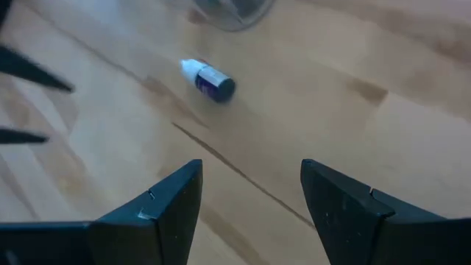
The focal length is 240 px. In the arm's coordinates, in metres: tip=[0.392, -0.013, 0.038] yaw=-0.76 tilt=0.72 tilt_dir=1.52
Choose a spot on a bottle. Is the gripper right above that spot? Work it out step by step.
Bottle: pixel (215, 84)
Spot straight below the gripper: (288, 172)
Gap right in the picture ≈ -0.041 m
Gap up in the picture ≈ 0.058 m
Picture right, in the arm's axes = (cos(yaw), sin(yaw)) = (cos(-0.76), sin(-0.76)) = (0.725, -0.689)
Picture up, in the arm's axes = (-sin(yaw), cos(yaw)) = (0.689, 0.725)
Move = gap right × picture right + gap up × picture up = -0.041 × (0.725, -0.689) + 0.058 × (0.689, 0.725) = (0.010, 0.070) m
Goal = tip + move = (0.392, -0.013) + (0.010, 0.070) = (0.402, 0.057) m
Length of the move = √(0.010² + 0.070²) = 0.071 m
Lined up (within 0.02 m)? 0.071 ≥ 0.02, so no
